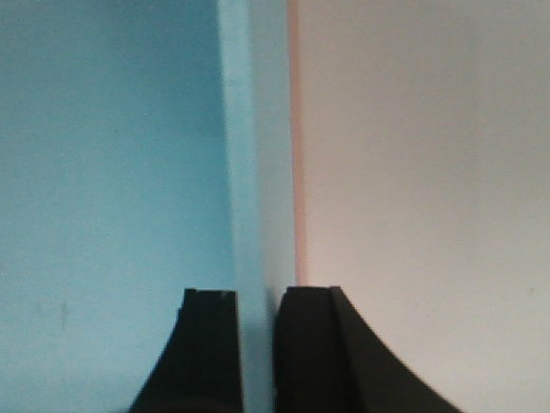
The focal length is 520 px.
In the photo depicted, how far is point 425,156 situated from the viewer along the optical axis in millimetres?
215

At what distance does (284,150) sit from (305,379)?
11.3 centimetres

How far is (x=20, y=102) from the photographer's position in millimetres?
205

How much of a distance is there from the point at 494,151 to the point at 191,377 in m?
0.173

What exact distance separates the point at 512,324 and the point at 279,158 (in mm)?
135

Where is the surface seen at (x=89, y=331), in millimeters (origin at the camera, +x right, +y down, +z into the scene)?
(-78, 52, 221)

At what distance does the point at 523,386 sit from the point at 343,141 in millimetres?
134

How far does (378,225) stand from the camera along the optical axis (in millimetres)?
225

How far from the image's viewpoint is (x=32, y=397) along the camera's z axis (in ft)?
0.751

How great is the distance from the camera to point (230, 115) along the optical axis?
105mm

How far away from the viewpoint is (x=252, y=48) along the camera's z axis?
0.106m

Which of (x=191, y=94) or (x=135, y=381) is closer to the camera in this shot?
(x=191, y=94)

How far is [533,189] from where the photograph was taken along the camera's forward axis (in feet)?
0.700

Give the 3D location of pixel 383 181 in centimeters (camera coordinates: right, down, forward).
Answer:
(4.6, -1.1, 22.0)

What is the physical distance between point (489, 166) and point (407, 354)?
90mm

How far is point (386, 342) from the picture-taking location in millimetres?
235

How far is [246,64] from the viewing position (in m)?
0.101

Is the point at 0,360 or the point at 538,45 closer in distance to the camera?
the point at 538,45

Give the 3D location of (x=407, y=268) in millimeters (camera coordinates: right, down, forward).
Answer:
(58, 27, 228)

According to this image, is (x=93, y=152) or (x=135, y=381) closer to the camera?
(x=93, y=152)

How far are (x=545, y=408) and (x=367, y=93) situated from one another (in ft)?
0.519
